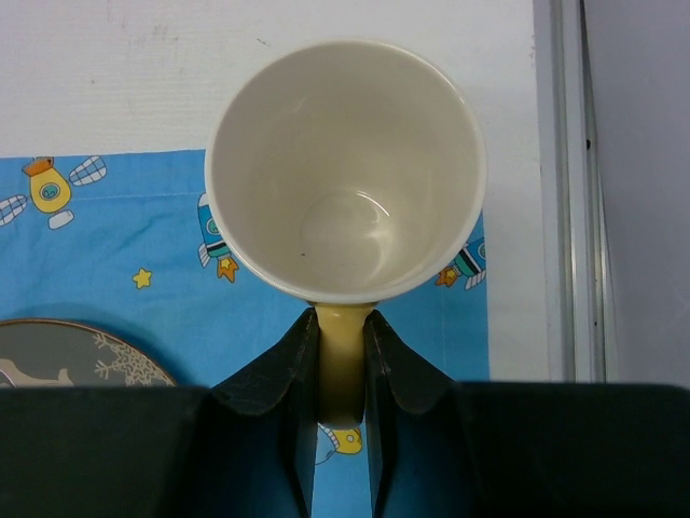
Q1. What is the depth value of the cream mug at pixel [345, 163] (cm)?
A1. It's about 15.8 centimetres away.

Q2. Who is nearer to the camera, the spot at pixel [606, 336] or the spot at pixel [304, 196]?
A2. That would be the spot at pixel [304, 196].

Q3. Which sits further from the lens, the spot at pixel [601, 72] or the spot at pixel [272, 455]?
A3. The spot at pixel [601, 72] is farther.

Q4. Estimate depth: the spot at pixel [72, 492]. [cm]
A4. Roughly 2.9 centimetres.

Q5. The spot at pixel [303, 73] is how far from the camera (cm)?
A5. Roughly 12.6 centimetres from the viewpoint.

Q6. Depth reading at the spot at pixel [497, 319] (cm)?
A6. It's about 25.9 centimetres away.

